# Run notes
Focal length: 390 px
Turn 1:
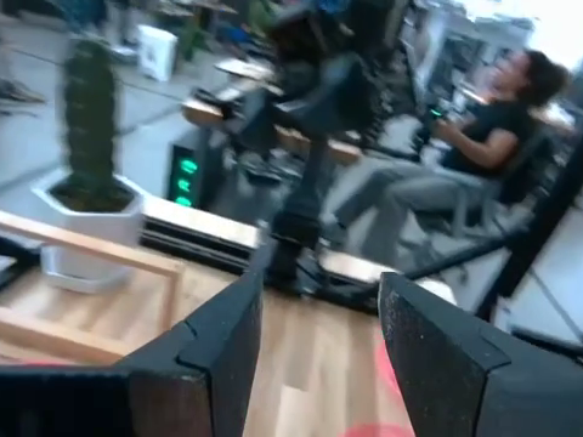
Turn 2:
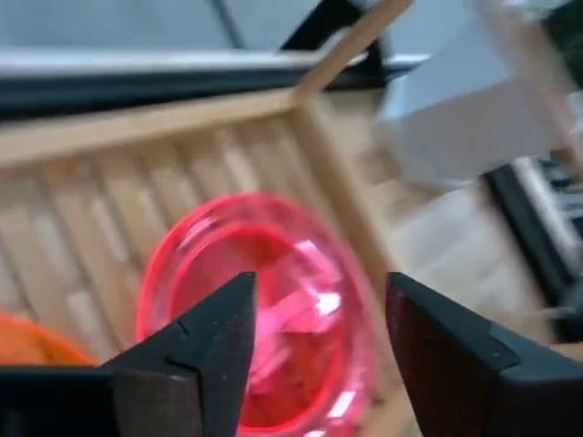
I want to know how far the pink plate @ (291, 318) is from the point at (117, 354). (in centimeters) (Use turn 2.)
10 centimetres
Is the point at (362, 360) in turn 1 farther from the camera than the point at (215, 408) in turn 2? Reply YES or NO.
YES
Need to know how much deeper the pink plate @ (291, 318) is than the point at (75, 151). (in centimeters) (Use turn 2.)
5 centimetres
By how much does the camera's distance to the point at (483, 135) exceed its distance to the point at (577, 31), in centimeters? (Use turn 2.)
5 centimetres
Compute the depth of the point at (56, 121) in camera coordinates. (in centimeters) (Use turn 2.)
20 centimetres
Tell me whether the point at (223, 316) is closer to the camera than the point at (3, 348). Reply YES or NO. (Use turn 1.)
YES
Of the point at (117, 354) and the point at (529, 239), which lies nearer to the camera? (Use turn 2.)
The point at (117, 354)
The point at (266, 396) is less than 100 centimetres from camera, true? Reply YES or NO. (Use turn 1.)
YES
